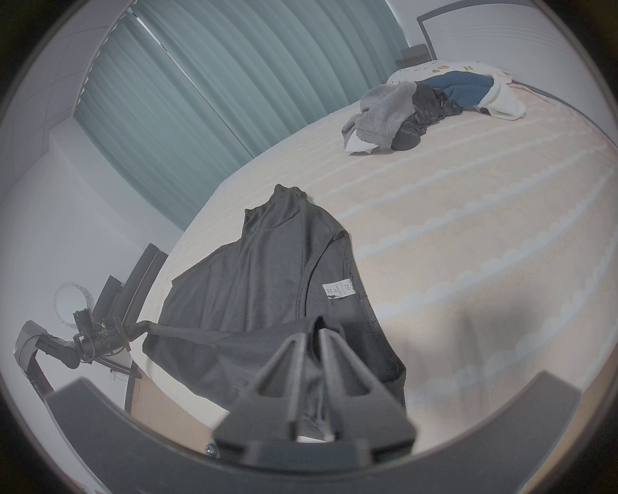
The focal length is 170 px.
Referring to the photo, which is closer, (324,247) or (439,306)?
(439,306)

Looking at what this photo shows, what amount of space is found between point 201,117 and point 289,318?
179.5 cm

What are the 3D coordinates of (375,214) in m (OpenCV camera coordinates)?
(0.092, -0.045, 0.219)

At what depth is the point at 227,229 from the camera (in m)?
0.48

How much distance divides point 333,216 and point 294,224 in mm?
69

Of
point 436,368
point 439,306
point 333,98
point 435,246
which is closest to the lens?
point 436,368

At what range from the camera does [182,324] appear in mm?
279

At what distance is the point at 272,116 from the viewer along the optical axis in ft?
3.81

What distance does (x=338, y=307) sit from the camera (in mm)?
162

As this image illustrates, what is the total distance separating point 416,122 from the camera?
27.9cm

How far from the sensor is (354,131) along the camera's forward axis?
0.34 meters

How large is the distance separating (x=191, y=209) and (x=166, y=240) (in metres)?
0.59

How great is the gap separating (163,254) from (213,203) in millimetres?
1626

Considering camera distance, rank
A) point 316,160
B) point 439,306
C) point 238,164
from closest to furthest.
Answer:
1. point 439,306
2. point 316,160
3. point 238,164

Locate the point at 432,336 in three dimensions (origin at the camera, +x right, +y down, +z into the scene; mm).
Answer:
(101, 73, 107)

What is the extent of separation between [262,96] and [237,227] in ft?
4.28

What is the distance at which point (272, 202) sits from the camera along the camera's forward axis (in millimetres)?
399

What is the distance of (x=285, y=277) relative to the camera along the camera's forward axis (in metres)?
0.23

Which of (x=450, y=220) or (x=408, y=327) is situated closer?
(x=408, y=327)

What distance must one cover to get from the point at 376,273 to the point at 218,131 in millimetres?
1746

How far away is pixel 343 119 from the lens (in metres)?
0.65

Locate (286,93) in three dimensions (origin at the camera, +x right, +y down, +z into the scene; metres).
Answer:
(-0.180, -1.216, 1.023)
